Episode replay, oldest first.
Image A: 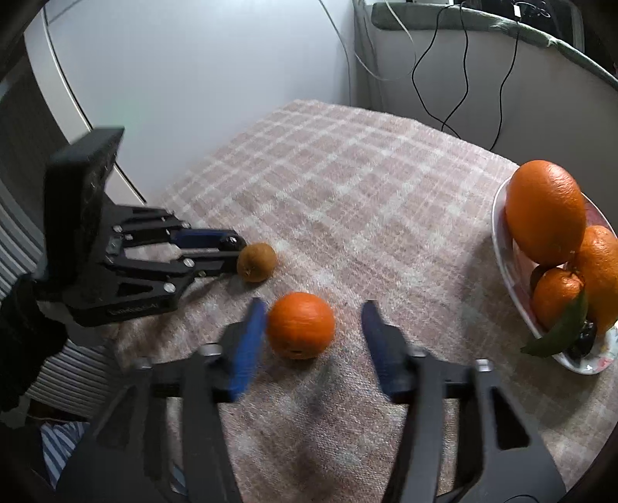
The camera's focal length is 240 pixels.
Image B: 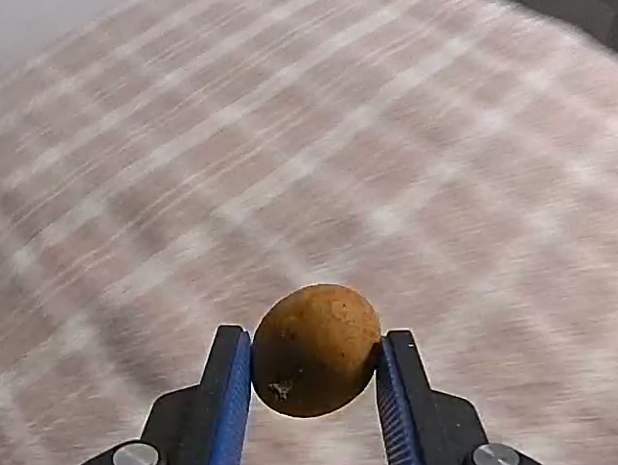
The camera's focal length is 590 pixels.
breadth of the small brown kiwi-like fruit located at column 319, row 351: 2.6 cm
